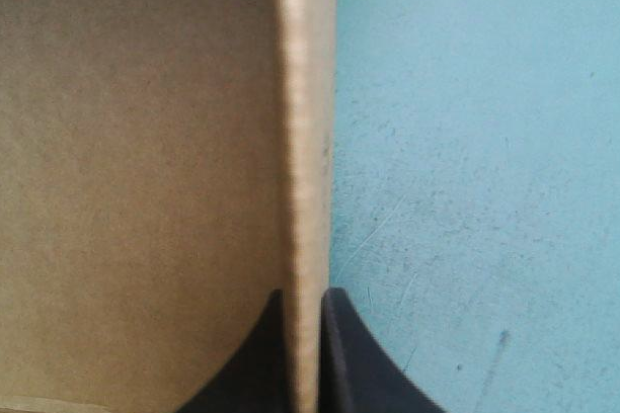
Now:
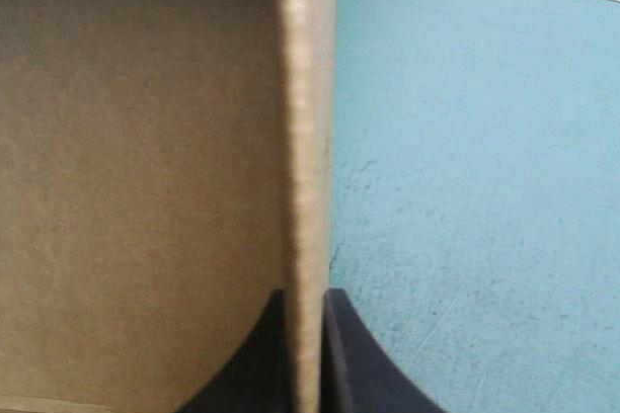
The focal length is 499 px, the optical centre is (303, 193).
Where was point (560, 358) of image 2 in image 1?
[487, 265]
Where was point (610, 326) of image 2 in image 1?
[539, 239]
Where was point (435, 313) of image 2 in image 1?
[376, 218]
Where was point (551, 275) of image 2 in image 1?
[490, 190]
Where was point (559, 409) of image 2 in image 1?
[480, 309]
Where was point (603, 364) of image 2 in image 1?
[527, 273]
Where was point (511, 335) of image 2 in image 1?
[444, 242]
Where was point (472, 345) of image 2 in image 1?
[407, 249]
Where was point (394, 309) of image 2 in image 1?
[338, 213]
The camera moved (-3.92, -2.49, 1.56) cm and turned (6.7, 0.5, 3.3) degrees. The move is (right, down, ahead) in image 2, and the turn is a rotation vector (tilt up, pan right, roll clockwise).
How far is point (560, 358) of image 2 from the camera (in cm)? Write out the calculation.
Same point in image 1: (487, 265)
Lens distortion: small
Corrected for the turn = (487, 265) rotated by (-6.7, -0.5, -3.3) degrees = (492, 315)
Parallax in x = 492 - 560 = -68 px
Pixels from centre = 492 - 303 = 189 px
Depth = (focal length * move right - pixels from centre * move ahead) / parallax = (499 * (-3.92) - 189 * 1.56) / (-68) = (-1956.08 - 294.84) / (-68) = -2250.92 / (-68) = 33.1 cm
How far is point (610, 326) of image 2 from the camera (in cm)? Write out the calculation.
Same point in image 1: (539, 239)
Lens distortion: small
Corrected for the turn = (539, 239) rotated by (-6.7, -0.5, -3.3) degrees = (541, 285)
Parallax in x = 541 - 610 = -69 px
Pixels from centre = 541 - 303 = 238 px
Depth = (focal length * move right - pixels from centre * move ahead) / parallax = (499 * (-3.92) - 238 * 1.56) / (-69) = (-1956.08 - 371.28) / (-69) = -2327.36 / (-69) = 33.7 cm
